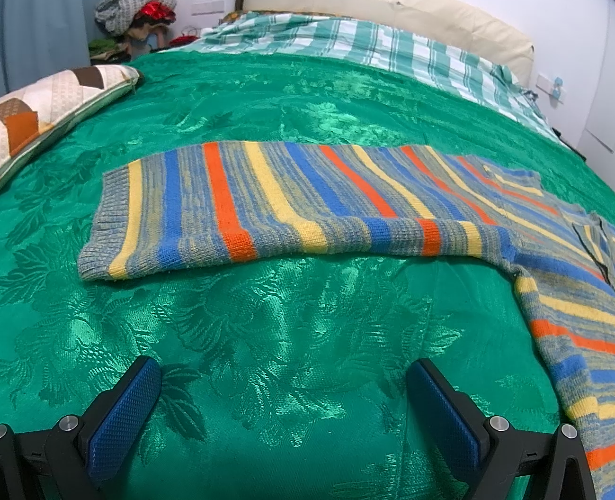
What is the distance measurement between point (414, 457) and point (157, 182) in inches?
7.09

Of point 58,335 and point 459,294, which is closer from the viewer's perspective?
point 58,335

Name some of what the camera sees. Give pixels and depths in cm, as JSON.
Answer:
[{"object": "striped knit sweater", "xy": [288, 200], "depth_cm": 14.4}, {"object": "green bedspread", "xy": [269, 333], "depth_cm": 9.8}, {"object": "outstretched cuff", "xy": [105, 233], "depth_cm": 12.5}]

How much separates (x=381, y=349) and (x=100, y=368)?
105mm

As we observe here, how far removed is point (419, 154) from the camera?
0.745 feet

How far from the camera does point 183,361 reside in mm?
87

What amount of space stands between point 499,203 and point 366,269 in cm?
16.0

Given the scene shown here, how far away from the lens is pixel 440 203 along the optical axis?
167 mm

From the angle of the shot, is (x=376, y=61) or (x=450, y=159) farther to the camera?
(x=376, y=61)

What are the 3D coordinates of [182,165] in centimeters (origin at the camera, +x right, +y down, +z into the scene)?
(-7.5, -5.3, 16.2)

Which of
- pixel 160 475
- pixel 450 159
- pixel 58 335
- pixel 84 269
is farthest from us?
pixel 450 159

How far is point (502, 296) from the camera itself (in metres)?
0.132

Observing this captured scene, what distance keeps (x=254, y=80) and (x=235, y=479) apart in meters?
0.428

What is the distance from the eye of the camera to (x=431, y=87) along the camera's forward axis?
1.992ft

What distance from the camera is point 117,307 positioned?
0.325 feet

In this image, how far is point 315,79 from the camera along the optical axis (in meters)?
0.397

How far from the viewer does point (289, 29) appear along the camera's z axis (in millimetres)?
1043

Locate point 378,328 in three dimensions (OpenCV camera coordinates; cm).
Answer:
(2.7, 2.9, 10.6)
